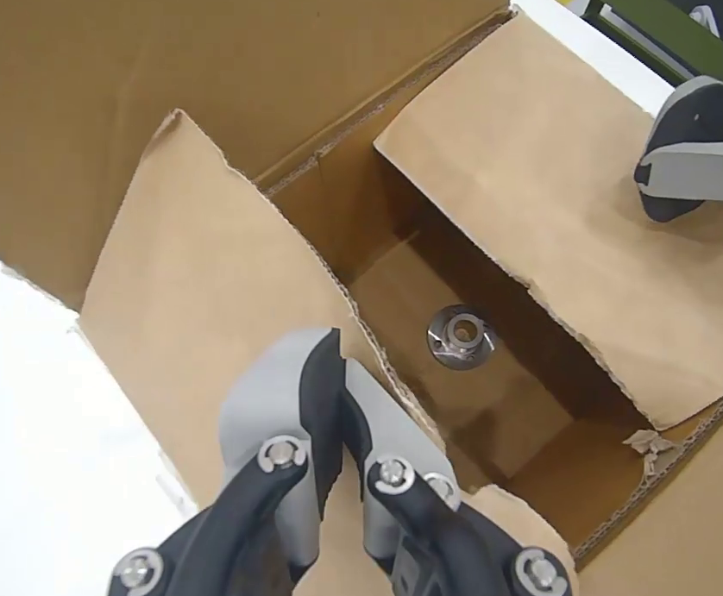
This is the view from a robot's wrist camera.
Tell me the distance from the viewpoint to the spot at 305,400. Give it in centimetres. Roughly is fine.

The spot at 305,400 sits about 10 cm away.

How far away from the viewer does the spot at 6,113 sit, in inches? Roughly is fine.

6 in, roughly.

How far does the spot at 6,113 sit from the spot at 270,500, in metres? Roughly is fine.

0.17 m or so.

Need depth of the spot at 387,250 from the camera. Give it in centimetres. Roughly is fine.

Estimated at 39 cm.

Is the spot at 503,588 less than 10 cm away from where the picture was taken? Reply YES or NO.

YES.

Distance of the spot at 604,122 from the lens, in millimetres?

It's about 242 mm away.

